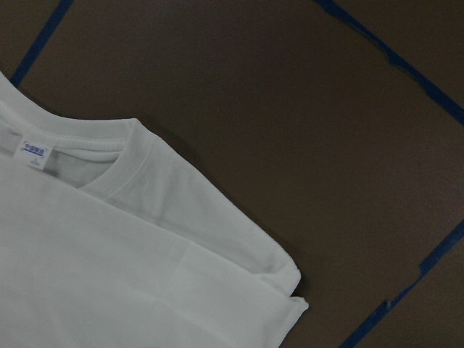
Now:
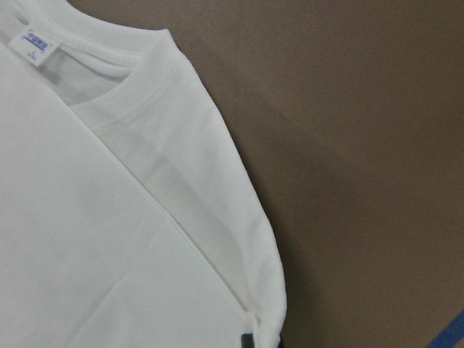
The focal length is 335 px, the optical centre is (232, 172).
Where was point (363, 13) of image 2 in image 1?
[282, 155]
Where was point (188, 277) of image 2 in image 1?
[171, 337]
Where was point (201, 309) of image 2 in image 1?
out of view
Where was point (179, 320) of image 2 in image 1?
out of view
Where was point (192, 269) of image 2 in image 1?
[174, 331]
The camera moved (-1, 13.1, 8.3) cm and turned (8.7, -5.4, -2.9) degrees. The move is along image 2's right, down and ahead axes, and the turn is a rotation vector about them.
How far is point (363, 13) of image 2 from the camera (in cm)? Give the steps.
In image 1: (282, 155)
Lens distortion: small
With the camera's turn undone = (282, 155) rotated by (-8.7, 5.4, 2.9) degrees = (315, 210)
Parallax in y = 210 - 13 = 197 px
Pixels from centre = 210 - 172 = 38 px
Depth = (focal length · move down - pixels from centre · move ahead) / parallax = (335 · 13.1 - 38 · 8.3) / 197 = (4388.5 - 315.4) / 197 = 4073.1 / 197 = 20.7 cm
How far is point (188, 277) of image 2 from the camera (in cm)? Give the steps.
In image 1: (171, 337)
Lens distortion: small
With the camera's turn undone = (171, 337) rotated by (-8.7, 5.4, 2.9) degrees = (189, 400)
Parallax in y = 400 - 277 = 123 px
Pixels from centre = 400 - 172 = 228 px
Depth = (focal length · move down - pixels from centre · move ahead) / parallax = (335 · 13.1 - 228 · 8.3) / 123 = (4388.5 - 1892.4) / 123 = 2496.1 / 123 = 20.3 cm
